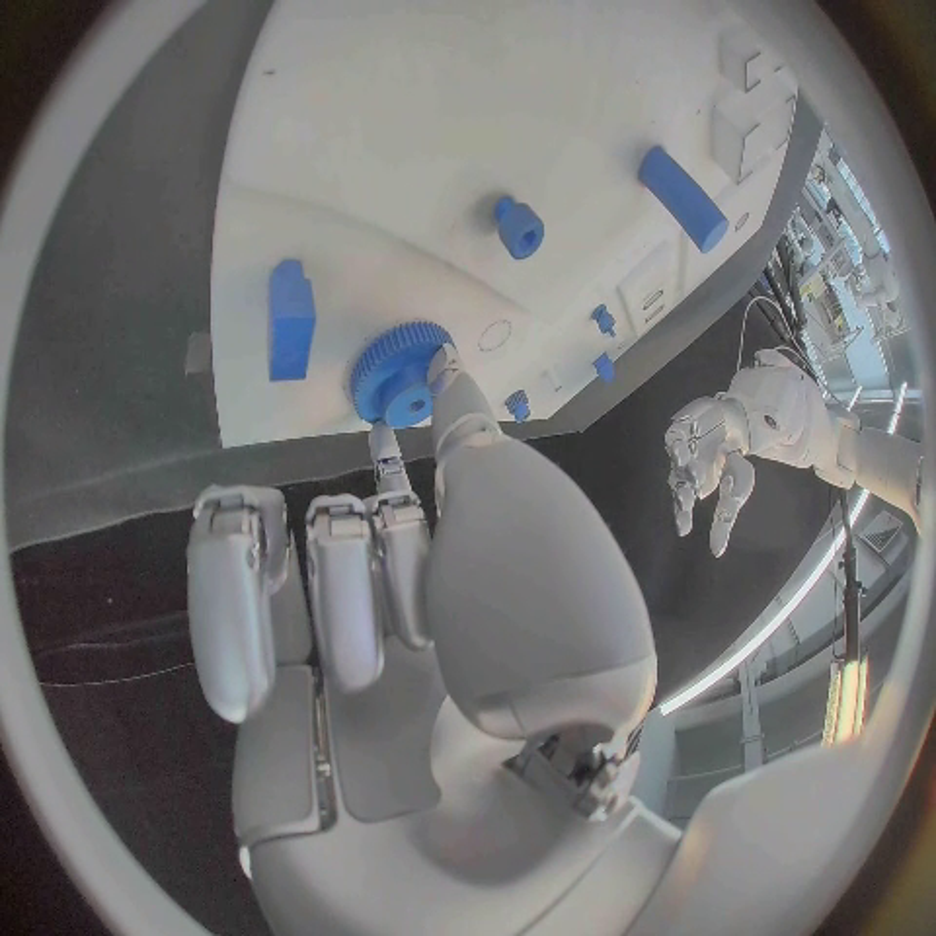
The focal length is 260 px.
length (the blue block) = 1.2 in.
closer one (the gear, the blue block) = The blue block.
